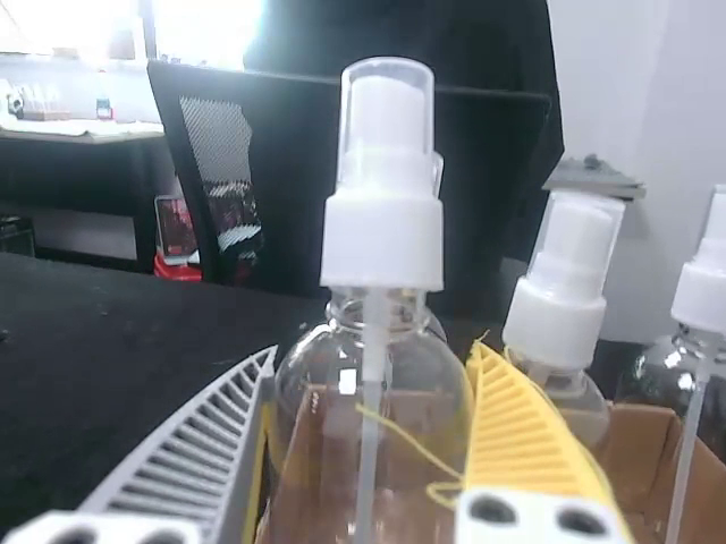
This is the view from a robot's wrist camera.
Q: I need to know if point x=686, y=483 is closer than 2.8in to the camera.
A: No.
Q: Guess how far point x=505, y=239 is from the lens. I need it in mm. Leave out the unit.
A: 656
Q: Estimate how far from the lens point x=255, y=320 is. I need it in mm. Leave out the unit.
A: 404
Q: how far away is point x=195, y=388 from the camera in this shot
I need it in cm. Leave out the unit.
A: 31.2
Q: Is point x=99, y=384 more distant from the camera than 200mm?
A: Yes.
